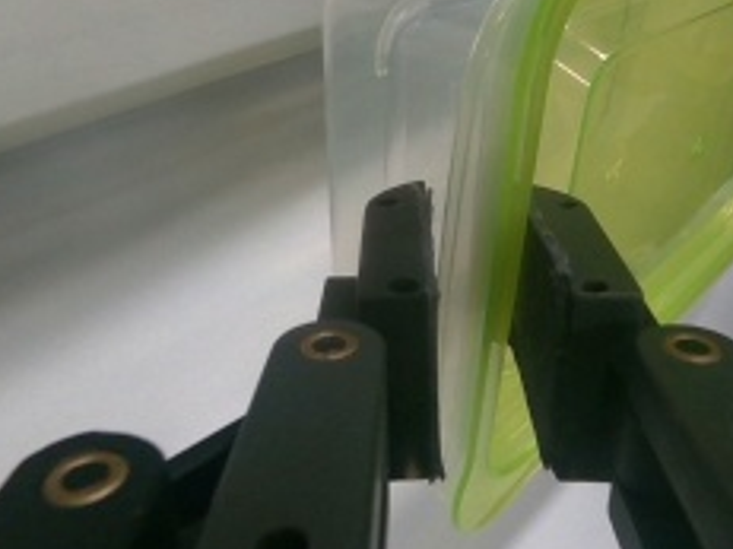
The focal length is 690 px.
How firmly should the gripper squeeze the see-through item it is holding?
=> Gently, to avoid bending or cracking it
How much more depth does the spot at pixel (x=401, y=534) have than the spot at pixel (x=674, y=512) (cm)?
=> The spot at pixel (x=401, y=534) sits deeper in the scene than the spot at pixel (x=674, y=512), by 12.8 centimeters.
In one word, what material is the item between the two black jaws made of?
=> Plastic
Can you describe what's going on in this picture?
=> A black gripper with brass-coloured rings at its joints has its two jaws on either side of a see-through plastic item. The plastic is partly clear and partly bright green, and the surface behind it is plain and pale.
